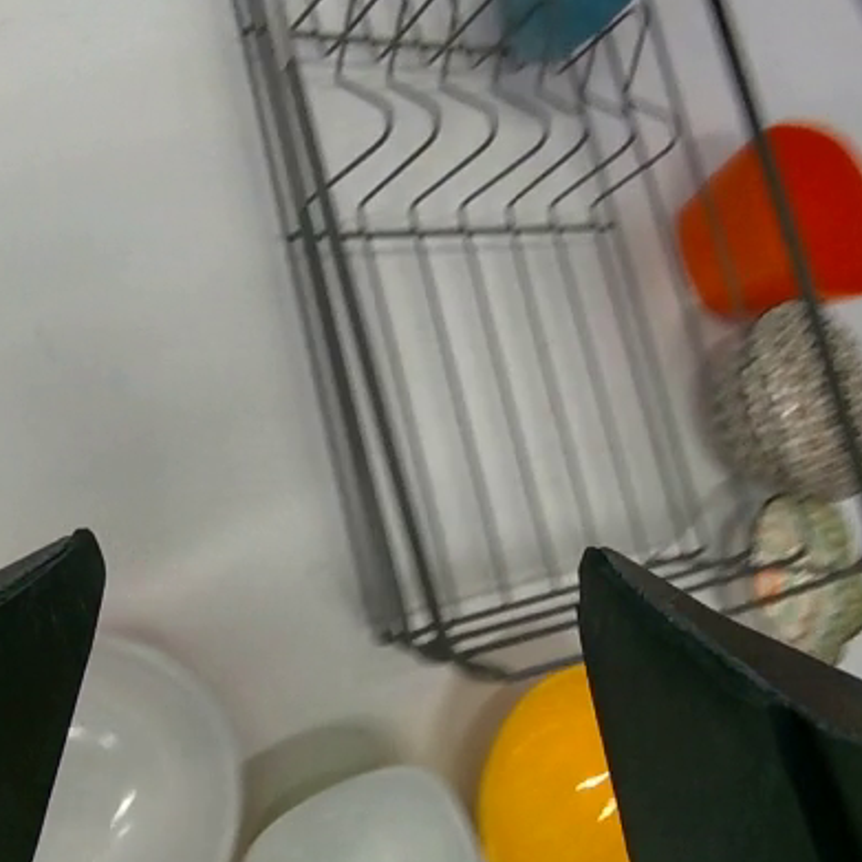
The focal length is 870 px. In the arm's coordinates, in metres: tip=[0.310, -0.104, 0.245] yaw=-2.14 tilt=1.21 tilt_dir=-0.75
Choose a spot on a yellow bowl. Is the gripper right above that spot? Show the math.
Yellow bowl: pixel (547, 812)
Where the gripper would land: (142, 640)
Offset right in the image ~ 0.195 m
Offset up in the image ~ -0.067 m
Image right, in the arm's axes = (cos(yaw), sin(yaw)) = (cos(-2.14), sin(-2.14)) = (-0.539, -0.842)
Image up, in the arm's axes = (-sin(yaw), cos(yaw)) = (0.842, -0.539)
Move = offset right * image right + offset up * image up = 0.195 * (-0.539, -0.842) + (-0.067) * (0.842, -0.539) = (-0.162, -0.128) m
Goal = tip + move = (0.310, -0.104) + (-0.162, -0.128) = (0.148, -0.232) m
Length of the move = sqrt((-0.162)**2 + (-0.128)**2) = 0.206 m
Lined up (within 0.02 m)? 0.206 >= 0.02, so no
